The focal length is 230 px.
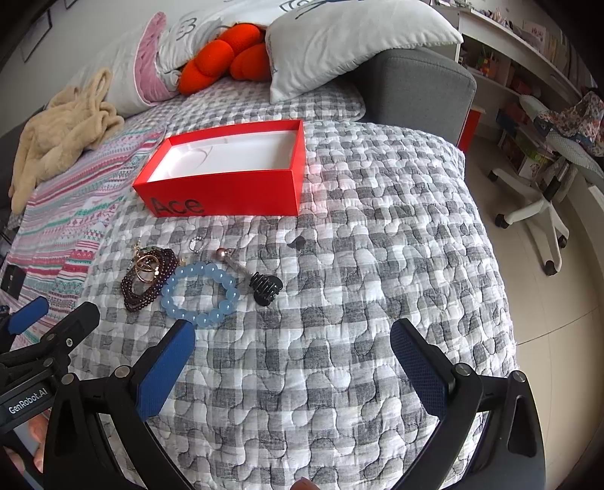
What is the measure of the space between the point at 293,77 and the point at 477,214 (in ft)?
1.285

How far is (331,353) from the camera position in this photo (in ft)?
0.502

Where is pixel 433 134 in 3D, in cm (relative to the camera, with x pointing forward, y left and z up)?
(33.7, -26.0, 22.6)

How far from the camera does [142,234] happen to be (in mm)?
237

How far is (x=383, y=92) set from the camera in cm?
30.0

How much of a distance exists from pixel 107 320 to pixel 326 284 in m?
0.226

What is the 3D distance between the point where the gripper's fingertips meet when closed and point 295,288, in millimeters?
56

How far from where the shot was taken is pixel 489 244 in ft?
0.644

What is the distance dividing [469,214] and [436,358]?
227 millimetres

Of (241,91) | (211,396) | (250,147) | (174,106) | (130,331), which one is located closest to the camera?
(211,396)

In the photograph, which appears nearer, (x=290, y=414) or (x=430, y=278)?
(x=290, y=414)

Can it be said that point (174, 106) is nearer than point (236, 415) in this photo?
No

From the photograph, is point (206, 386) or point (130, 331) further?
point (130, 331)

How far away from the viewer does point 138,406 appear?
0.162ft

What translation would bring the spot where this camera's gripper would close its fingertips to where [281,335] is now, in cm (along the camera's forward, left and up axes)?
(3.4, 1.1, -2.3)

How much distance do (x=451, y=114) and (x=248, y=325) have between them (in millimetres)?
461

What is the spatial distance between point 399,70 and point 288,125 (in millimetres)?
231

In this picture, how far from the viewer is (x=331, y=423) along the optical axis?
124 mm

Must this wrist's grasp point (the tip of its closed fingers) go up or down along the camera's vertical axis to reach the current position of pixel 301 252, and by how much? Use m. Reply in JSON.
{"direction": "up", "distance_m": 0.038}

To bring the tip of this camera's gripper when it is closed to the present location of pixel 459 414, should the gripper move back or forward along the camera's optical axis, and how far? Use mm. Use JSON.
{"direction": "back", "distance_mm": 87}

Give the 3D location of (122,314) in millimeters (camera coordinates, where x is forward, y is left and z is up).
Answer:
(180, 174, -60)

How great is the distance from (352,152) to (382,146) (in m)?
0.046

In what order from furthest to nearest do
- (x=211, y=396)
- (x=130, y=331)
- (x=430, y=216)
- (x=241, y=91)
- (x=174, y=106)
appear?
(x=174, y=106), (x=241, y=91), (x=430, y=216), (x=130, y=331), (x=211, y=396)

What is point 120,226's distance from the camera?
0.822 ft

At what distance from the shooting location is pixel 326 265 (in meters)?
0.192

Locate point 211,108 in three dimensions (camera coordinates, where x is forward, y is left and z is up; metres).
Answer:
(0.445, 0.199, 0.348)

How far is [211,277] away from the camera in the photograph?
19.6 centimetres
